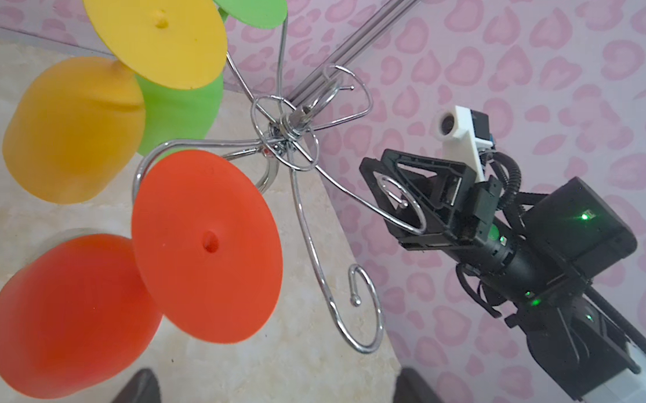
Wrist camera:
Looking at this photo, what's the depth of the surface at x=435, y=108, in mm?

824

Which one is deeper in the image, the surface at x=424, y=140 or the surface at x=468, y=190?

surface at x=424, y=140

Is the surface at x=602, y=6 further away from the camera than the surface at x=559, y=323?

Yes

What distance is the surface at x=4, y=186 from the camera at, in mm?

388

Give the depth of the surface at x=461, y=87 relative to the camera. [mm]

796

